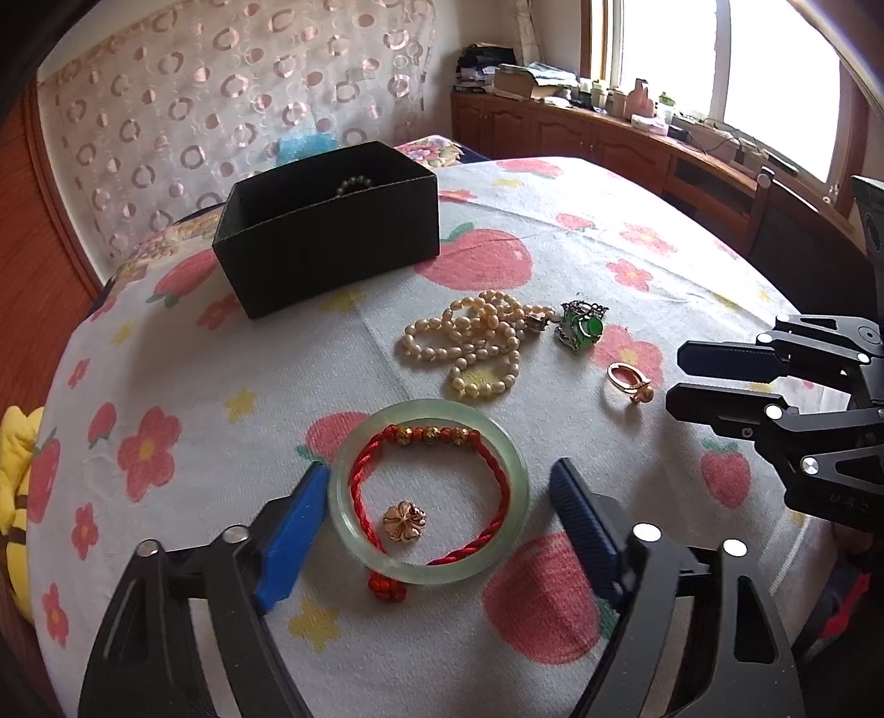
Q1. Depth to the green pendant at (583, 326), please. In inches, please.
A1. 6.3 in

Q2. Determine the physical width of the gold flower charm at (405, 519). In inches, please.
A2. 0.6 in

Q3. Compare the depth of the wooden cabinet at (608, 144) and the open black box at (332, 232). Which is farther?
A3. the wooden cabinet

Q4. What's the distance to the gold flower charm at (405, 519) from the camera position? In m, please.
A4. 0.108 m

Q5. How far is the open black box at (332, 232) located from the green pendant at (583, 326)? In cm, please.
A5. 14.1 cm

